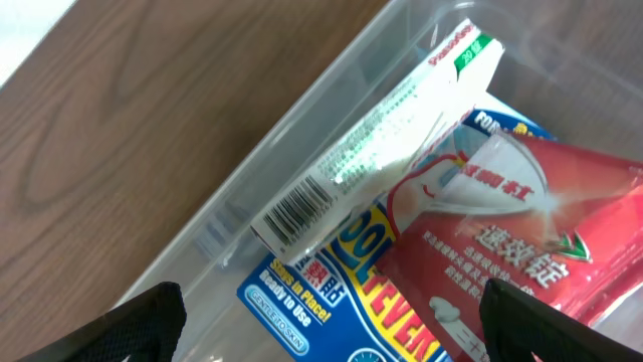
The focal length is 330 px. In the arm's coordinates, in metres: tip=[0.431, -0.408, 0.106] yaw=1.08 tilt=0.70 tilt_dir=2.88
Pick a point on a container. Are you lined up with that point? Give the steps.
Container: pixel (568, 79)
Where the gripper would land if it went straight down: (349, 278)
Offset right in the image ≈ 0.134 m
Offset up in the image ≈ 0.119 m
Image right, in the arm's axes = (cos(yaw), sin(yaw)) = (cos(1.08), sin(1.08)) = (0.471, 0.882)
Image up, in the arm's axes = (-sin(yaw), cos(yaw)) = (-0.882, 0.471)
Move = offset right × image right + offset up × image up = 0.134 × (0.471, 0.882) + 0.119 × (-0.882, 0.471) = (-0.042, 0.174) m
Target = tip + move = (0.431, -0.408) + (-0.042, 0.174) = (0.389, -0.234) m
Length of the move = √((-0.042)² + 0.174²) = 0.179 m
Lined up (within 0.02 m)? 0.179 ≥ 0.02, so no
